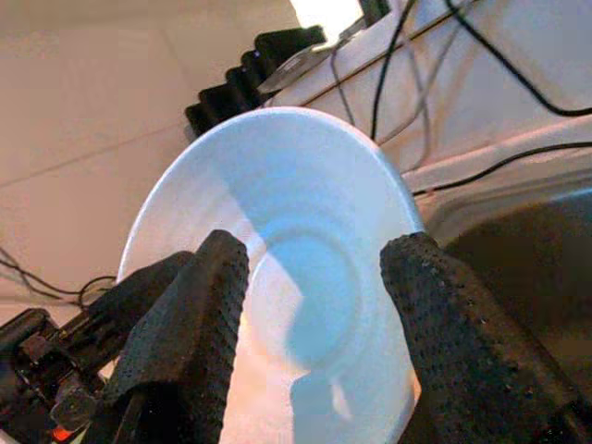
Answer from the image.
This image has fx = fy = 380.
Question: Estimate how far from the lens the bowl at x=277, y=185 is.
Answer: About 19.1 centimetres

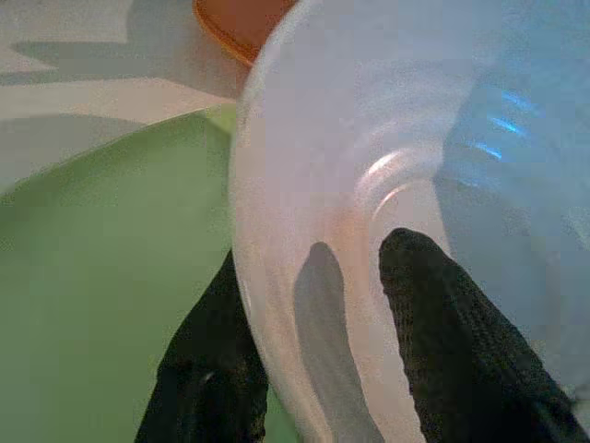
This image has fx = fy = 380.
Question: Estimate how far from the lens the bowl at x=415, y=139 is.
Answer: About 13.2 centimetres

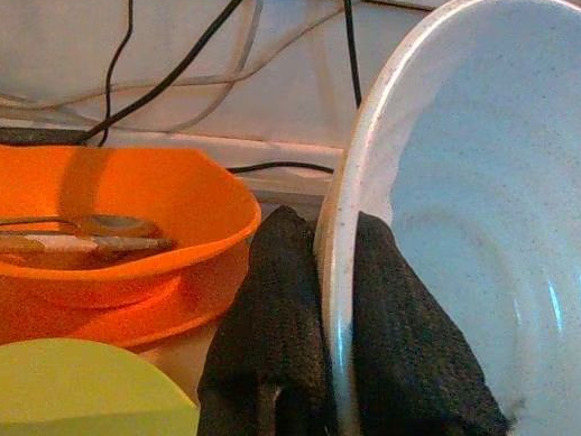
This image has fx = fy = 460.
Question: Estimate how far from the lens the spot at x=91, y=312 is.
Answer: About 25.1 centimetres

